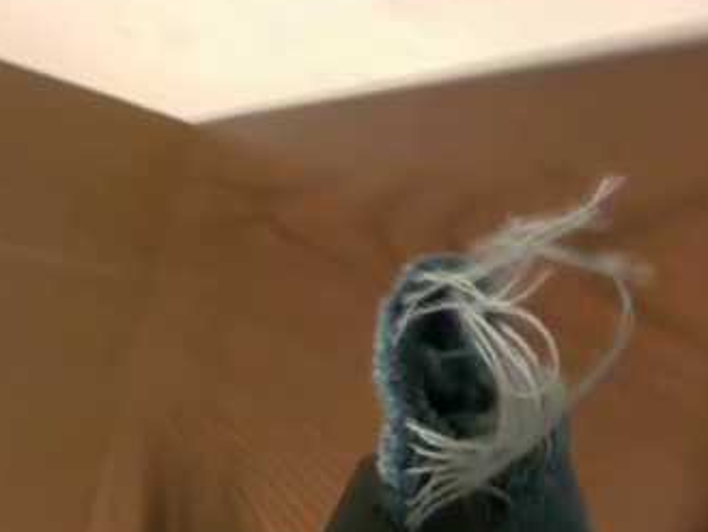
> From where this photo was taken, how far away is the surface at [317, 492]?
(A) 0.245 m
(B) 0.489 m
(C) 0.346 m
(B)
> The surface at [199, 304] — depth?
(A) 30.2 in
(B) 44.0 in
(A)
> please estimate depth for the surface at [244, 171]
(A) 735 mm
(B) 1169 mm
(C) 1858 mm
(A)
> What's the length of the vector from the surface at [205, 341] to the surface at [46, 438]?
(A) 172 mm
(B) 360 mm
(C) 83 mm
(B)
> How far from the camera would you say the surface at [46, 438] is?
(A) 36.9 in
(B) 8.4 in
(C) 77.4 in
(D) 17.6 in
(A)
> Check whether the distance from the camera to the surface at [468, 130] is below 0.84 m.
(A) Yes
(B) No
(A)
